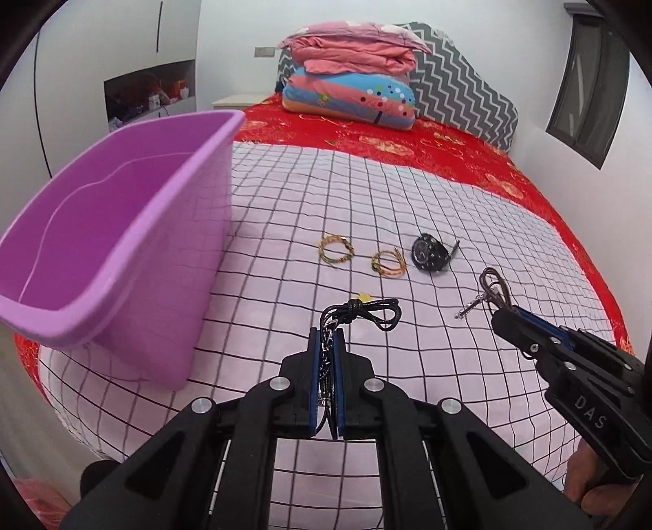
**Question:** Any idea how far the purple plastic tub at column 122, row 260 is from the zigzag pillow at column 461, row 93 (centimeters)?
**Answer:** Approximately 202.4cm.

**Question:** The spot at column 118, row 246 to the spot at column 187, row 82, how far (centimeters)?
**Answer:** Straight line: 250.3cm.

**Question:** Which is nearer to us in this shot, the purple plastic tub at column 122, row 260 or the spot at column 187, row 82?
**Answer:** Going with the purple plastic tub at column 122, row 260.

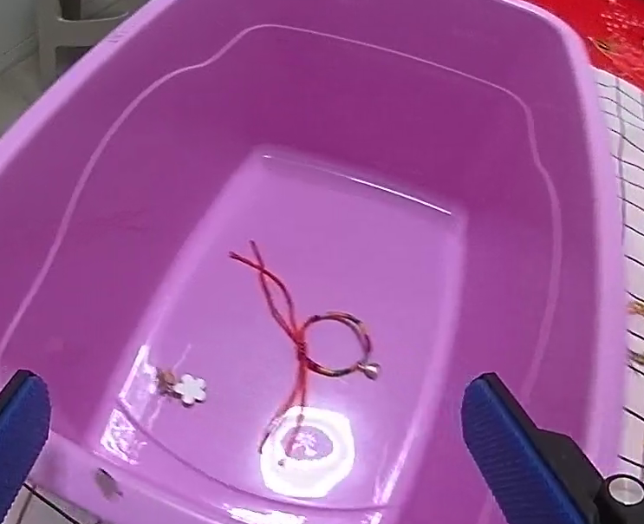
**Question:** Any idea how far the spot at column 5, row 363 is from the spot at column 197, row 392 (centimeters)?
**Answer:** Approximately 14.0cm.

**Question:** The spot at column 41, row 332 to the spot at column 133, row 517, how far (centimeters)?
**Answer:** Straight line: 14.6cm.

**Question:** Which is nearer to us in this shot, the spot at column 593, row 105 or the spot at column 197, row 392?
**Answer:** Going with the spot at column 593, row 105.

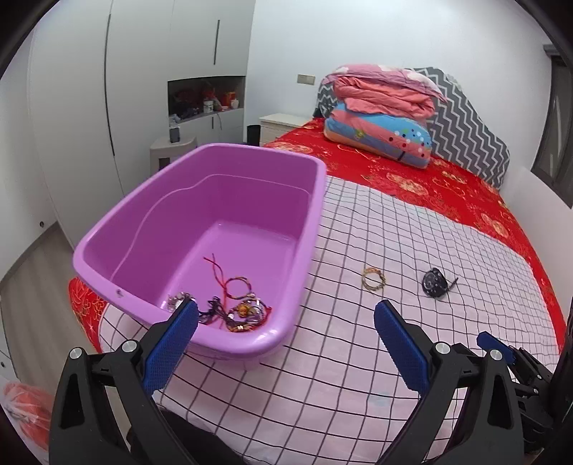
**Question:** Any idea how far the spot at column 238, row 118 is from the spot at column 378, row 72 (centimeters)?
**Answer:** Approximately 163.7cm.

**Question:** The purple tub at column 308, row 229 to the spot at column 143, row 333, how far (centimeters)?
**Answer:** Straight line: 31.2cm.

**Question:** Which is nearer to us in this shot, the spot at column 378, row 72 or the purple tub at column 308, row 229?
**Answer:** Going with the purple tub at column 308, row 229.

